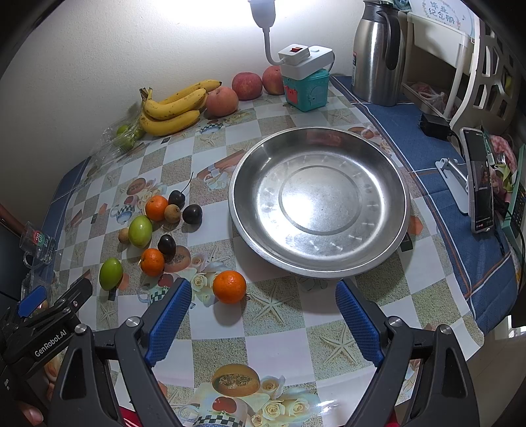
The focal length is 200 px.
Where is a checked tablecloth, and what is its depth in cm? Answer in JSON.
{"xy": [272, 348], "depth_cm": 18.8}
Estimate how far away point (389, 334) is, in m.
0.062
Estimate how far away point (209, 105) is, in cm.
37.2
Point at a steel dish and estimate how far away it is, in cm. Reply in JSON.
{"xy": [399, 183], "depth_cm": 21.9}
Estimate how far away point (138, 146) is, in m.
0.427
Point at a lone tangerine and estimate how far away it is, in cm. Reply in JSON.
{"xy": [229, 286], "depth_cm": 19.8}
